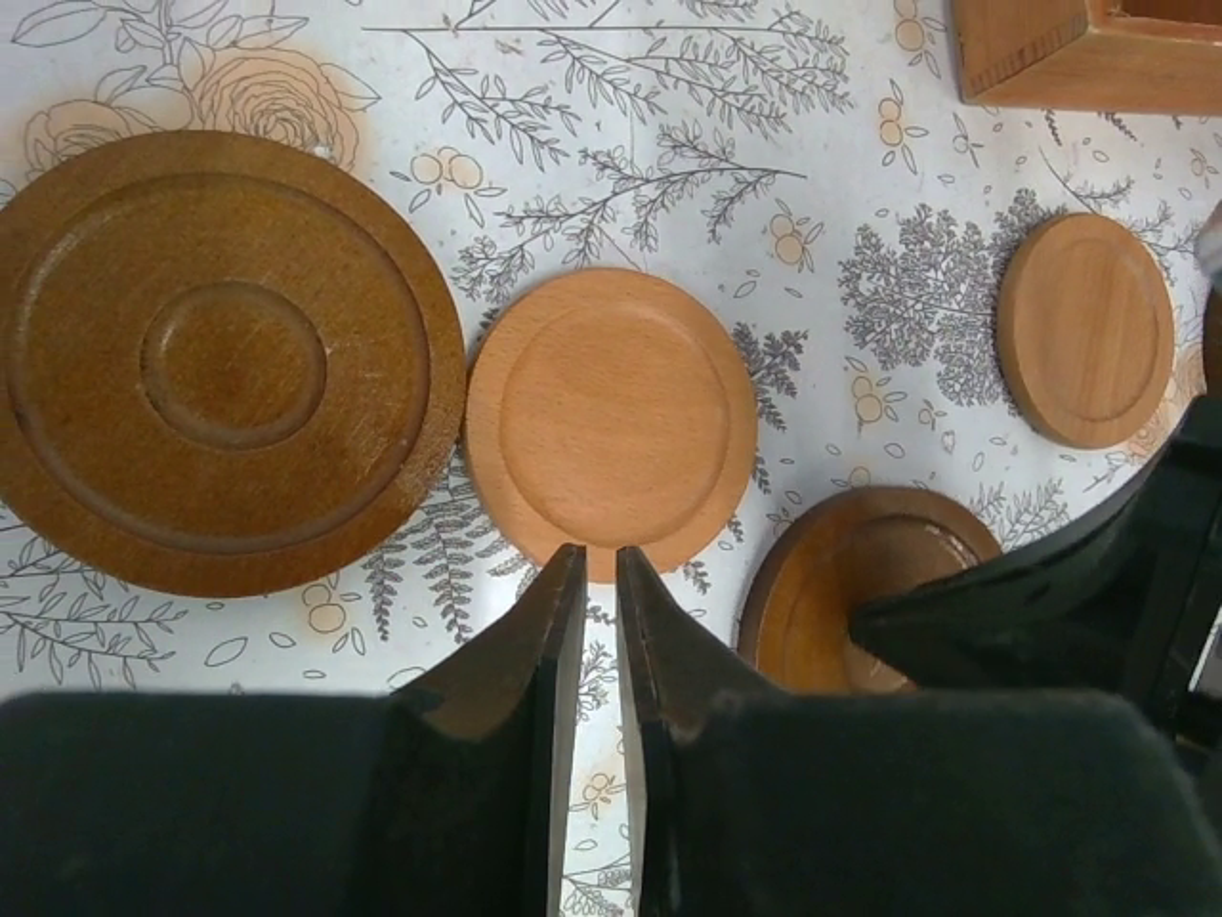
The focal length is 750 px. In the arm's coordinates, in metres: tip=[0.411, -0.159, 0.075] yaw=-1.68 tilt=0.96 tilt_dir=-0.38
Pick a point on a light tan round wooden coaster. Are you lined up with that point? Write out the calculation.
Light tan round wooden coaster: at (608, 417)
Going straight down, the gripper lands at: (524, 543)
Error right in the image ≈ 0.023 m
Error up in the image ≈ 0.036 m
Image right, in the arm's axes = (cos(yaw), sin(yaw)) = (cos(-1.68), sin(-1.68)) = (-0.109, -0.994)
Image up, in the arm's axes = (-sin(yaw), cos(yaw)) = (0.994, -0.109)
Move = error right × image right + error up × image up = 0.023 × (-0.109, -0.994) + 0.036 × (0.994, -0.109) = (0.033, -0.027) m
Goal = tip + move = (0.411, -0.159) + (0.033, -0.027) = (0.444, -0.186) m
Length of the move = √(0.033² + (-0.027)²) = 0.043 m
Lined up (within 0.02 m)? 0.043 ≥ 0.02, so no
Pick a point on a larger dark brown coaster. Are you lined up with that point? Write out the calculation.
Larger dark brown coaster: at (214, 358)
Going straight down, the gripper lands at: (524, 543)
Error right in the image ≈ -0.076 m
Error up in the image ≈ 0.046 m
Image right, in the arm's axes = (cos(yaw), sin(yaw)) = (cos(-1.68), sin(-1.68)) = (-0.109, -0.994)
Image up, in the arm's axes = (-sin(yaw), cos(yaw)) = (0.994, -0.109)
Move = error right × image right + error up × image up = -0.076 × (-0.109, -0.994) + 0.046 × (0.994, -0.109) = (0.054, 0.071) m
Goal = tip + move = (0.411, -0.159) + (0.054, 0.071) = (0.465, -0.088) m
Length of the move = √(0.054² + 0.071²) = 0.089 m
Lined up (within 0.02 m)? 0.089 ≥ 0.02, so no
